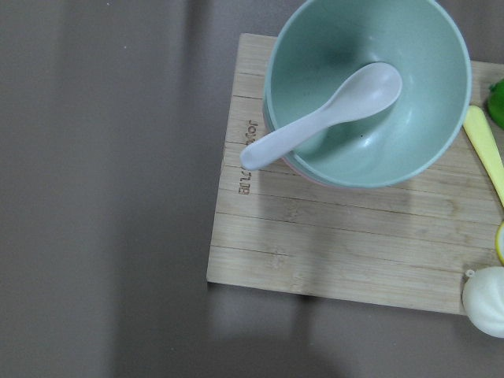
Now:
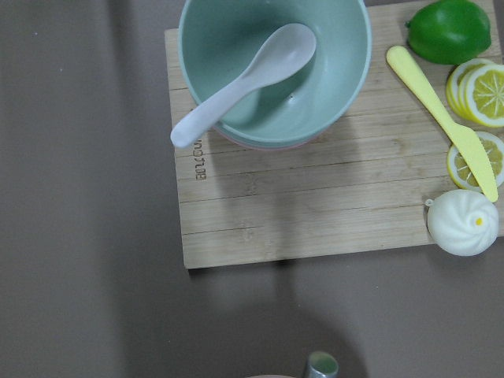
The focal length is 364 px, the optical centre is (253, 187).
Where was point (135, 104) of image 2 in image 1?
[192, 100]
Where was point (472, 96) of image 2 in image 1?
out of view
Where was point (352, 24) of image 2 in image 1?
[449, 80]
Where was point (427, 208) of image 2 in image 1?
[466, 278]
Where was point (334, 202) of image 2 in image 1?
[373, 249]
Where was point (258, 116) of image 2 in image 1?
[324, 148]
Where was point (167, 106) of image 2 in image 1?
[224, 111]
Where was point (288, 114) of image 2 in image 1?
[355, 154]
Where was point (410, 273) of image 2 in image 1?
[432, 339]
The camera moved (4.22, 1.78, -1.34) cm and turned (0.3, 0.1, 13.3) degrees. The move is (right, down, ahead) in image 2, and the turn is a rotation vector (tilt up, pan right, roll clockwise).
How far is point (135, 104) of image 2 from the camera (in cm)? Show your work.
Same point in image 1: (192, 100)
Lens distortion: small
Corrected for the turn = (192, 100) rotated by (-0.3, -0.1, -13.3) degrees = (173, 118)
Shift in x = 173 - 135 = 38 px
Pixels from centre = 173 - 253 = -80 px
Depth = (focal length * move right - pixels from centre * move ahead) / shift = (364 * 4.22 - (-80) * (-1.34)) / 38 = (1536.08 - 107.2) / 38 = 1428.88 / 38 = 37.6 cm
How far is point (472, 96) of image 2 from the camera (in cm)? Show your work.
Same point in image 1: out of view, so can't triangulate
Depth ≈ 33.8 cm
